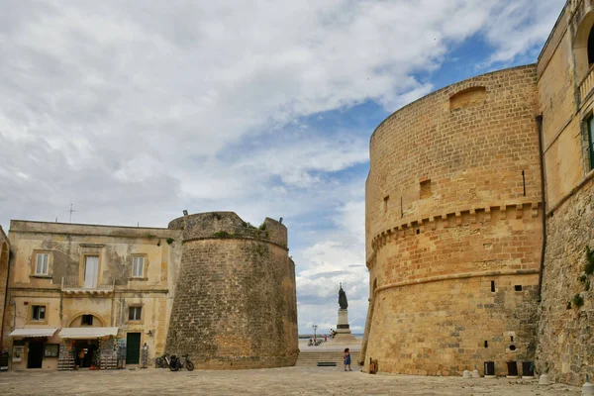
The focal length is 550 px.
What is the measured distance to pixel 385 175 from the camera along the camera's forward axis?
19031mm

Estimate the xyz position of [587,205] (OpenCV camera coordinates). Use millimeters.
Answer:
(6211, 159, 11859)

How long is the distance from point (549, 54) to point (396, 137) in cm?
553

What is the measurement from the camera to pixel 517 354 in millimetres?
13984

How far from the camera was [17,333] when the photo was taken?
22547mm

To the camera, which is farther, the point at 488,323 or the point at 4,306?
the point at 4,306

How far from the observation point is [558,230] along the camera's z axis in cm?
1352

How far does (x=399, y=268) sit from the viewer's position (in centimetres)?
1753

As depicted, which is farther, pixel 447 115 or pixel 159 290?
pixel 159 290

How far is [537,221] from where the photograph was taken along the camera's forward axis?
14820 mm

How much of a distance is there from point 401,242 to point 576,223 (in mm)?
6066

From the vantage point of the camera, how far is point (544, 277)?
46.3 ft

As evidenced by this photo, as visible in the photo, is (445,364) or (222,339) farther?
(222,339)

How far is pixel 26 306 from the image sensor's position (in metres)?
23.5

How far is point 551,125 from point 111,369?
1910cm

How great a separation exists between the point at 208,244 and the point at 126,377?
790 cm

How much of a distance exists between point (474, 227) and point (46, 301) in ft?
59.7

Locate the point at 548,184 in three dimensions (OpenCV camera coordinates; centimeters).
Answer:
(656, -35, 1445)

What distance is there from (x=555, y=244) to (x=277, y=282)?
49.3 feet

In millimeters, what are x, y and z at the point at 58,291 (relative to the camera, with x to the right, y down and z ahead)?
(-10341, 4063, 24094)

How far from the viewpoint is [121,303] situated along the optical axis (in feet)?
80.9
